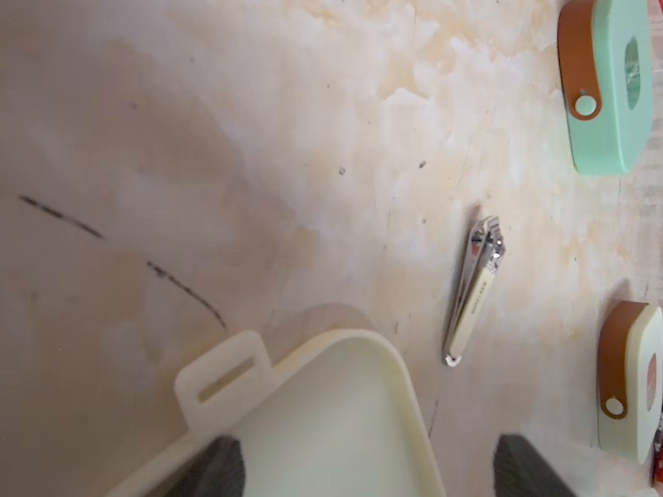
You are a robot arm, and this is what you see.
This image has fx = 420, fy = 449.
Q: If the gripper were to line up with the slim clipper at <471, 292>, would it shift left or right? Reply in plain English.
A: That's right.
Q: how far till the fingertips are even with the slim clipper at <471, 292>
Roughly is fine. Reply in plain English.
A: Roughly 8 cm.
